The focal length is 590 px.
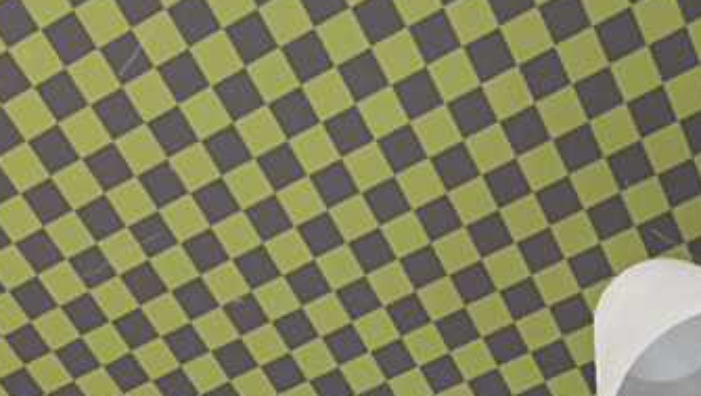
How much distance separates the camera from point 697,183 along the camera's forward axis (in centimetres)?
21.8

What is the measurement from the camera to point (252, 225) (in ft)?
0.864

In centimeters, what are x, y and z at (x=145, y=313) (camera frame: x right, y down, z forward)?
(-8.7, 5.2, 28.2)

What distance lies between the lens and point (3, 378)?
0.303m

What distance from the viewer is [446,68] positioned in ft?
0.768

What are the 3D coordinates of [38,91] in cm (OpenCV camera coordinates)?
(-12.0, -4.1, 27.3)

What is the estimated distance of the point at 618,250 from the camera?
0.754 feet

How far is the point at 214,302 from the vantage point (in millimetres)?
274

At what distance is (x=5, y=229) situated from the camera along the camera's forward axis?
28.8 cm

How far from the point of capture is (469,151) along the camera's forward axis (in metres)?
0.237

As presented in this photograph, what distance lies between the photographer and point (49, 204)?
0.282m

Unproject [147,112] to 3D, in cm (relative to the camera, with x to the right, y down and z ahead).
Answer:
(-7.8, -3.3, 26.5)
